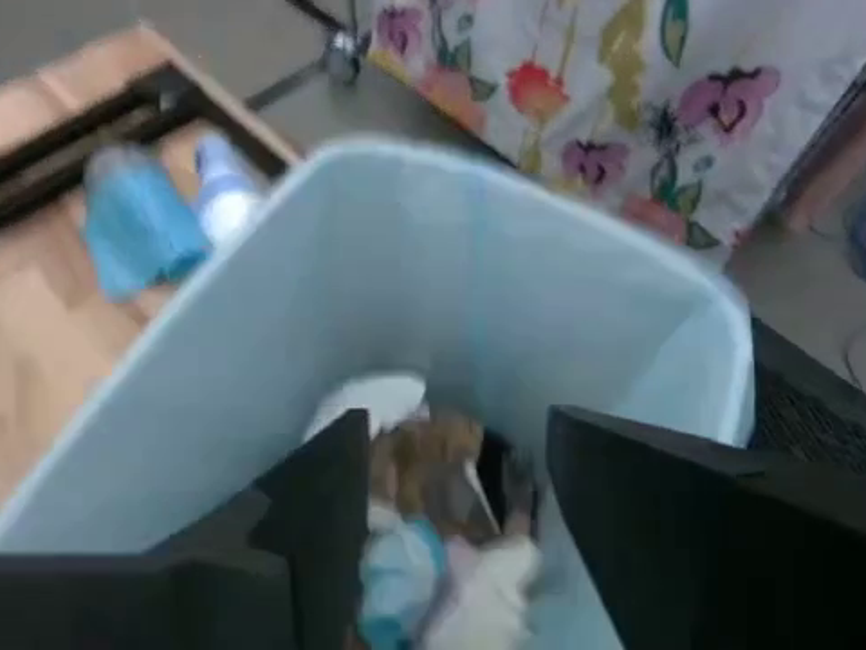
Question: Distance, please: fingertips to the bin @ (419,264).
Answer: The bin @ (419,264) is 6.5in away.

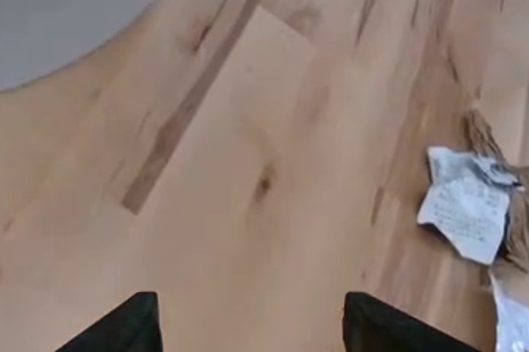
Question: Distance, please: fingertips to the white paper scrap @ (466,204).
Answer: The white paper scrap @ (466,204) is 9.9in away.

